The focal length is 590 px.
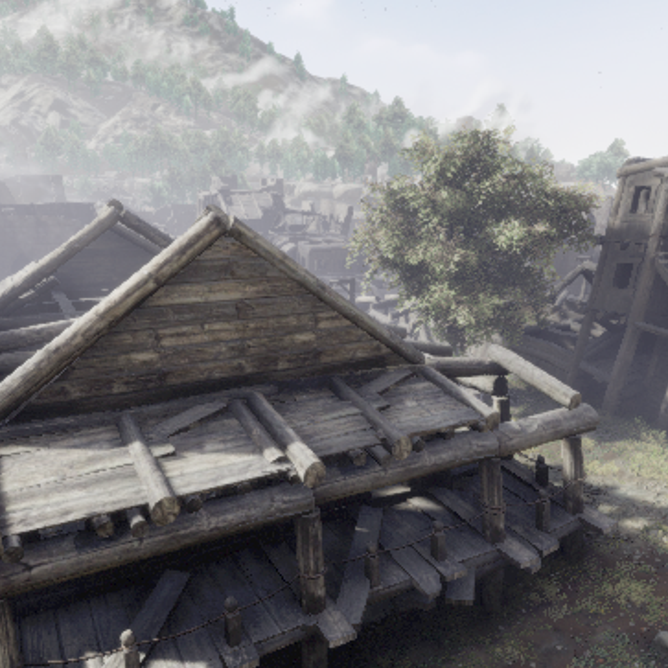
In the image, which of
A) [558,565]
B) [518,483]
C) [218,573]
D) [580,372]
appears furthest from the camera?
[580,372]

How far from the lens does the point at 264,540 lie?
1092 centimetres

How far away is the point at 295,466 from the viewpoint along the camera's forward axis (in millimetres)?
8992

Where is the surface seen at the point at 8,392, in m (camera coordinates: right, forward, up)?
(-4.96, 8.86, -0.94)

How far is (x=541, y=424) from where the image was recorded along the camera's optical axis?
38.6 ft

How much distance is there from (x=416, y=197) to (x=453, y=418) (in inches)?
516

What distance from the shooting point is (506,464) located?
570 inches

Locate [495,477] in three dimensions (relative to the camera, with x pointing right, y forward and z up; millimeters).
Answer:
(3154, 11258, -2845)

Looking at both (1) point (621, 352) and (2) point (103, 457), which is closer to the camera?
(2) point (103, 457)

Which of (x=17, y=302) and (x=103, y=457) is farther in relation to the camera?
(x=17, y=302)

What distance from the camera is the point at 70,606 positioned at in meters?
9.37

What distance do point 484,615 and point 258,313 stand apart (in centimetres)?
778

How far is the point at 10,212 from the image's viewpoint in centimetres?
4343

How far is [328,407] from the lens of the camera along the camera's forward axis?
35.1 ft

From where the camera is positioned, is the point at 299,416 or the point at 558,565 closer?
the point at 299,416

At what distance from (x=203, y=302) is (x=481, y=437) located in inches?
224

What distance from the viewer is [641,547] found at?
42.9 ft

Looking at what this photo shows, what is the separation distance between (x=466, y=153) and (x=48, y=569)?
20.4 m

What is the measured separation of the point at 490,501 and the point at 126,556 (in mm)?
6976

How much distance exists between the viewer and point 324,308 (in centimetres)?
1140

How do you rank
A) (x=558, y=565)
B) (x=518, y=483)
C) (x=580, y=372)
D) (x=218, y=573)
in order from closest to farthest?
(x=218, y=573) < (x=558, y=565) < (x=518, y=483) < (x=580, y=372)

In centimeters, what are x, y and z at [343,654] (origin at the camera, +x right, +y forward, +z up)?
(18, 1077, -624)

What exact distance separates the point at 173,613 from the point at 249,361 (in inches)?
178
